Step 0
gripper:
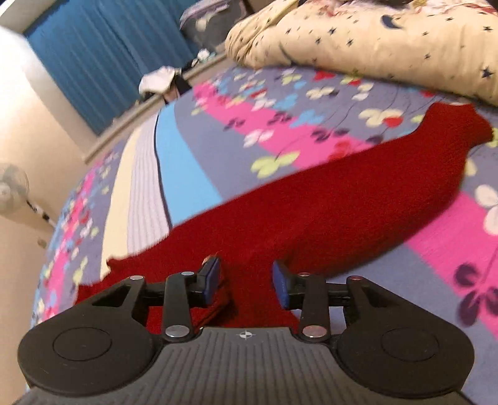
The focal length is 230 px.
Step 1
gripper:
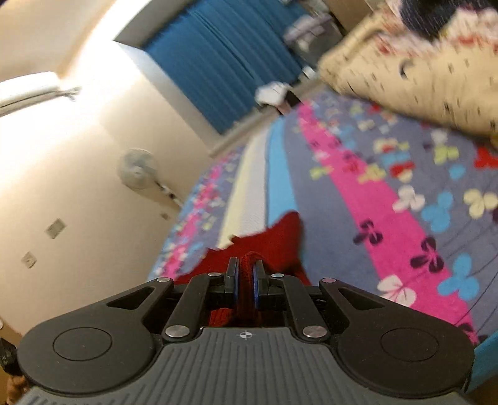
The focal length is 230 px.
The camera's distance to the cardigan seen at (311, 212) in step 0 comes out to 243 mm.
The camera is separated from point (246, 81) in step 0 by 853 mm.
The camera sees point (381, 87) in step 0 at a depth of 411 mm.
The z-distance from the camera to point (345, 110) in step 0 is 408 mm.
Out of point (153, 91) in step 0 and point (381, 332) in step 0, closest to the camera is point (381, 332) in step 0.
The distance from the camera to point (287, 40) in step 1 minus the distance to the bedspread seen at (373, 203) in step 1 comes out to 1486 mm.
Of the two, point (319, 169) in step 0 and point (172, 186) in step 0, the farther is point (172, 186) in step 0.
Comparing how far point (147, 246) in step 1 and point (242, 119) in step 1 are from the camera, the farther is point (242, 119) in step 1.
